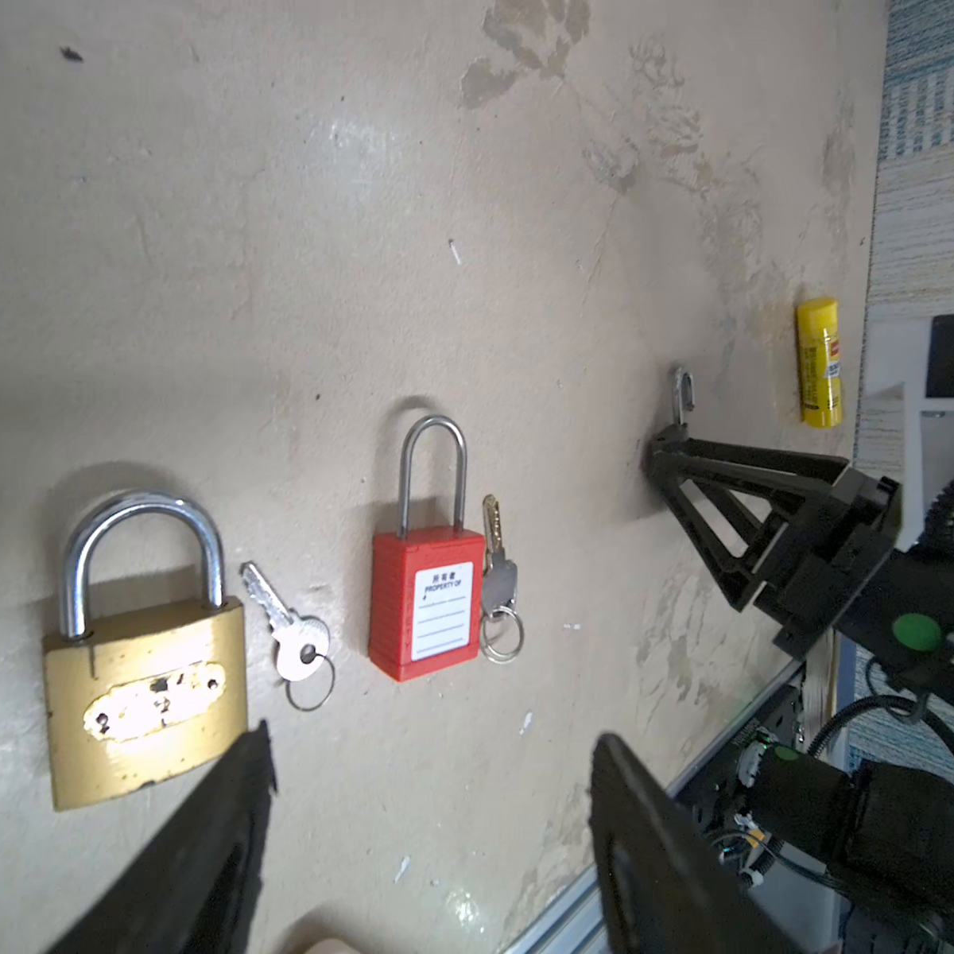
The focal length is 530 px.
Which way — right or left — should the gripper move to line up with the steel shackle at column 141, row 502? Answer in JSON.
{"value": "left"}

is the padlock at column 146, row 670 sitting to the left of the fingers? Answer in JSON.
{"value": true}

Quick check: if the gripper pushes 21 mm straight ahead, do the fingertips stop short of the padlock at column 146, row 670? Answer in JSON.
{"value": true}

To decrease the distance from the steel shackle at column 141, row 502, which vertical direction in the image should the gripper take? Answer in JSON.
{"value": "up"}

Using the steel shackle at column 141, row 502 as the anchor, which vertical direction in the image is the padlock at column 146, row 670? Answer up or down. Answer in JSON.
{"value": "down"}

